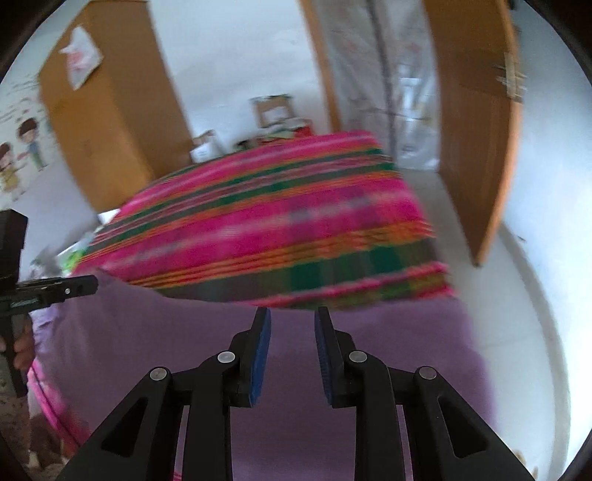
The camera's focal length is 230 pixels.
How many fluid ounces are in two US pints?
Two US pints equal 32 US fluid ounces.
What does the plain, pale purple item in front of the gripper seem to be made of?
It seems to be made of soft fabric.
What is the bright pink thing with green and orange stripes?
It's a striped, plaid-patterned cloth spread out like a bed cover.
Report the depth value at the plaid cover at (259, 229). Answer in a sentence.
I'd say 0.291 m.
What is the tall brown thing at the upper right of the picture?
It's an open door.
